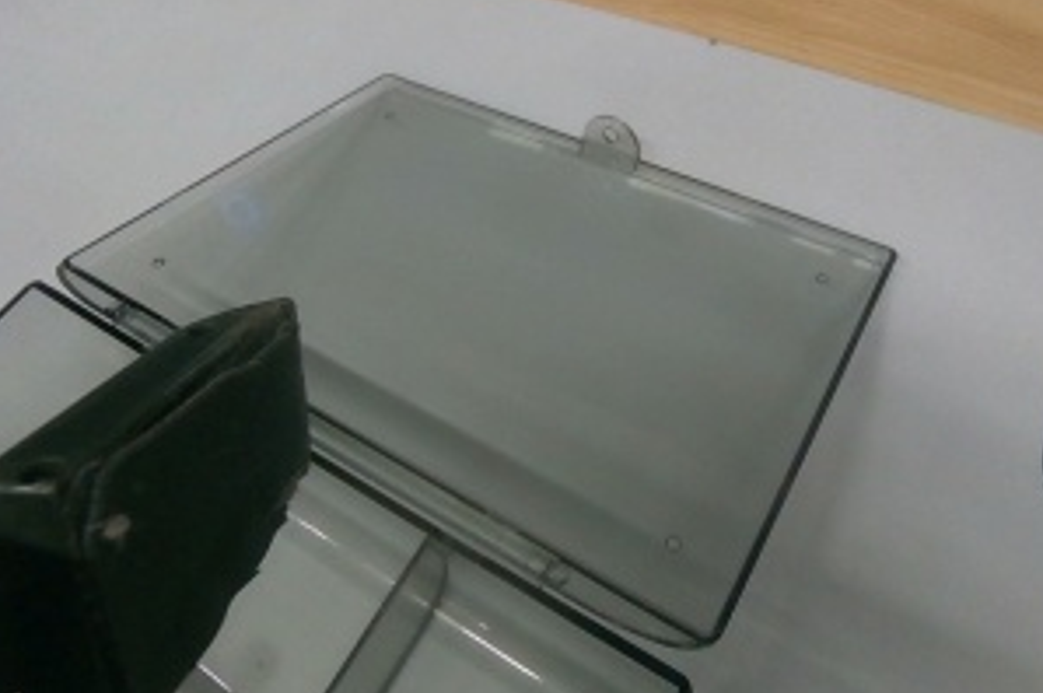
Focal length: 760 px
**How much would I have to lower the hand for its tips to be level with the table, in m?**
0.084 m

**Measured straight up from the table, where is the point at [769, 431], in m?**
0.000 m

